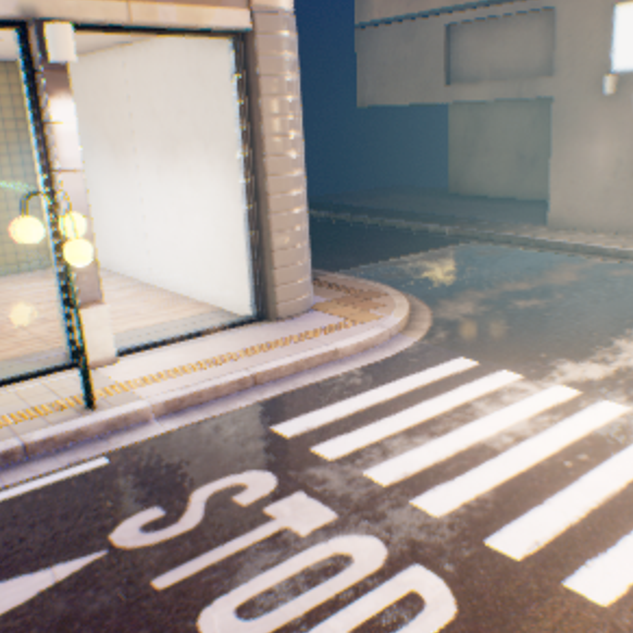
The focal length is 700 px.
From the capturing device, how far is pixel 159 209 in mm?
13254

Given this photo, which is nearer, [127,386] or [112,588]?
[112,588]

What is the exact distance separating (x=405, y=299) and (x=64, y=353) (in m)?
5.49

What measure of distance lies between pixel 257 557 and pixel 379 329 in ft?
17.5

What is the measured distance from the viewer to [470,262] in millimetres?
15556

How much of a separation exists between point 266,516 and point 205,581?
36.5 inches

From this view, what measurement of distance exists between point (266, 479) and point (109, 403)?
8.22ft

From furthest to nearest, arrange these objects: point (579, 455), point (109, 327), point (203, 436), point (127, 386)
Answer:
point (109, 327) → point (127, 386) → point (203, 436) → point (579, 455)

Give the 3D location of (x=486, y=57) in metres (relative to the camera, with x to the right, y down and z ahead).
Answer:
(4.74, -7.15, 19.18)

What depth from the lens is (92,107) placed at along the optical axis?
14.7m

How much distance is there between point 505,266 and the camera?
14.9m

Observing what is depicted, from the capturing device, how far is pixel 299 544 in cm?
557

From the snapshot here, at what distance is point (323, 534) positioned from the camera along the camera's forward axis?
569 centimetres

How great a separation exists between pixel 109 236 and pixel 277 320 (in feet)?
20.4

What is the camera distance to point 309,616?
475cm

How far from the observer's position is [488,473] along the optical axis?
254 inches

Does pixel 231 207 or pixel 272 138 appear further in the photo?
pixel 231 207

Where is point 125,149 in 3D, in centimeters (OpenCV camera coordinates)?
(-369, -325, 1390)

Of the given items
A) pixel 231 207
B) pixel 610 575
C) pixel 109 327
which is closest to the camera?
pixel 610 575

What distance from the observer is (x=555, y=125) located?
691 inches

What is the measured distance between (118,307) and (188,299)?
1.21m

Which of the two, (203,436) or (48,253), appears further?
(48,253)

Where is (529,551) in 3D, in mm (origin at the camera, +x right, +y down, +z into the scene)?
(1658, 1821, 5251)
